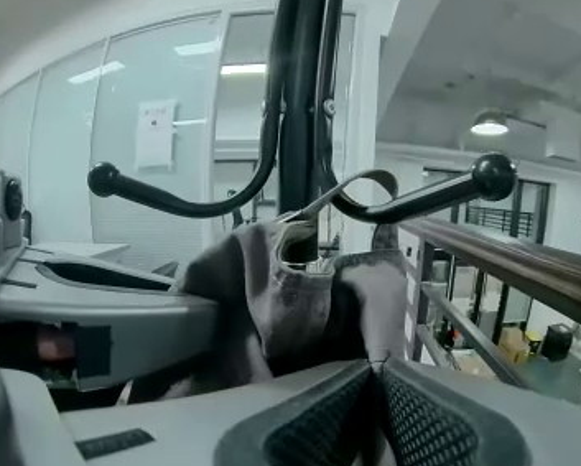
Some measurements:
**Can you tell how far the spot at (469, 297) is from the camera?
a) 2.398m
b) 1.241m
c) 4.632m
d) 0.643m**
c

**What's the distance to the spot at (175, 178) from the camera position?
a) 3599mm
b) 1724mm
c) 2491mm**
b

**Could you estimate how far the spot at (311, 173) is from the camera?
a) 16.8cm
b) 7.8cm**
a

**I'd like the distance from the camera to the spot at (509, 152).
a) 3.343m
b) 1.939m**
a

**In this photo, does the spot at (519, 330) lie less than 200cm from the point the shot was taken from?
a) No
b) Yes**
a

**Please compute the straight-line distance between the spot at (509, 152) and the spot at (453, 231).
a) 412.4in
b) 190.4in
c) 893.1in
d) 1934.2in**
b

